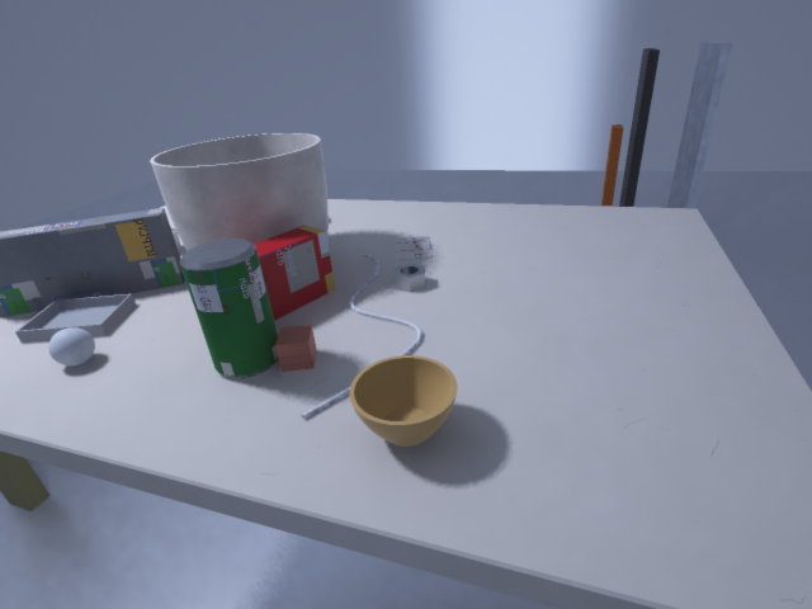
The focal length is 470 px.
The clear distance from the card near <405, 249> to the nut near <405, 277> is 5.9 cm.
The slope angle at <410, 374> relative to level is 67°.
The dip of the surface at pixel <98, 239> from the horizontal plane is 90°.
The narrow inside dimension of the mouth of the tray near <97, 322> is 7.2 cm.
